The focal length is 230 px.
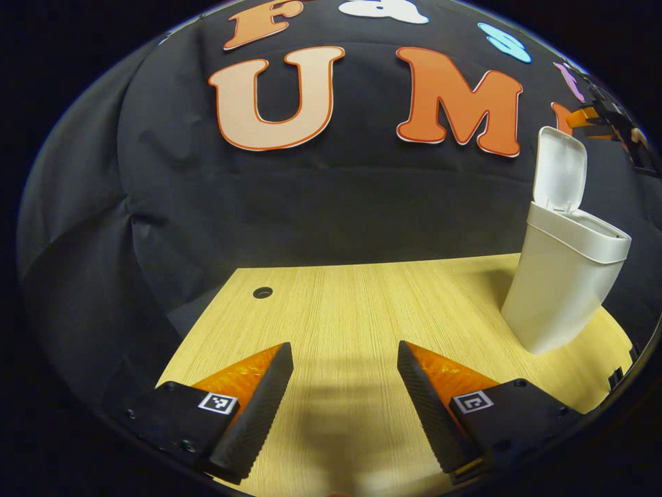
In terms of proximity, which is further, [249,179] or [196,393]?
[249,179]

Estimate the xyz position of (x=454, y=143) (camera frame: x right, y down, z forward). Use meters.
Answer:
(0.275, -0.274, 0.393)

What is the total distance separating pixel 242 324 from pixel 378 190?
18.49 inches

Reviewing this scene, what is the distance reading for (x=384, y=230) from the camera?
1.770 ft

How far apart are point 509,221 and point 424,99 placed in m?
0.456

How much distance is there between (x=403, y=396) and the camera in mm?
263

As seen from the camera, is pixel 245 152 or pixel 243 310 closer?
pixel 245 152

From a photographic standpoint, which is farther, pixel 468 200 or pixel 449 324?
pixel 468 200

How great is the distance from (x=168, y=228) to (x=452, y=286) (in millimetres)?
767

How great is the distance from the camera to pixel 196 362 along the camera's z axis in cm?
34.5

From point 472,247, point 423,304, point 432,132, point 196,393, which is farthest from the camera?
point 472,247

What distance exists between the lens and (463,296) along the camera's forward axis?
0.462m

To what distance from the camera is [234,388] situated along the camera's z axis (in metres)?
0.082

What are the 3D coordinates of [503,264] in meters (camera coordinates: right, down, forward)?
(0.538, 0.054, 0.538)

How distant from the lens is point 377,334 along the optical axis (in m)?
0.403

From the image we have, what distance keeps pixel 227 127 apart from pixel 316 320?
1.736ft

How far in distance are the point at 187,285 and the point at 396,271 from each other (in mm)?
613

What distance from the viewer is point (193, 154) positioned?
417 millimetres

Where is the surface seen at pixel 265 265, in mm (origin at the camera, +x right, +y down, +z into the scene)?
(-188, 54, 614)

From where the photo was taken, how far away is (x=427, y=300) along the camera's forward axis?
47.1cm

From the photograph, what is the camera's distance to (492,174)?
16.67 inches

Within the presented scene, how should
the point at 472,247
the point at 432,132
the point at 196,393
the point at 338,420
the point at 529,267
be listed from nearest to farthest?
the point at 196,393 → the point at 338,420 → the point at 529,267 → the point at 432,132 → the point at 472,247

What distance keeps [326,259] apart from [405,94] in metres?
0.511
